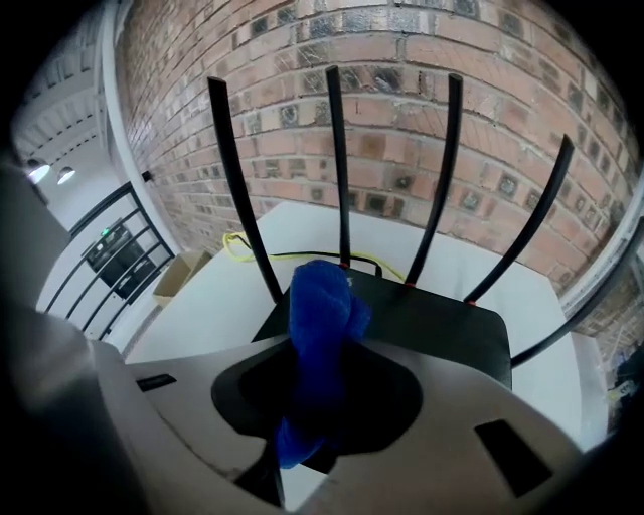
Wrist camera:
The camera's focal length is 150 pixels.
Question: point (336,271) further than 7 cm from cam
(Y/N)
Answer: Y

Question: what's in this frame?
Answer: A gripper holds a blue cloth in front of a black router with tall antennas on a white table, next to a brick wall.

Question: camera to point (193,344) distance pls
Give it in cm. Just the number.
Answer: 14.6

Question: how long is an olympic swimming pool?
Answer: An Olympic swimming pool is 50 metres long.

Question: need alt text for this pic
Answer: Wrist-camera view of a blue cloth held near a black router on a white table.

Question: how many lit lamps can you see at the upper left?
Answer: There are two lit lamps.

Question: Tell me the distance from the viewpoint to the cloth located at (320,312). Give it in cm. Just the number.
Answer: 9.1

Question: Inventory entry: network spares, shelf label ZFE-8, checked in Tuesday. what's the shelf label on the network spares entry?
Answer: ZFE-8

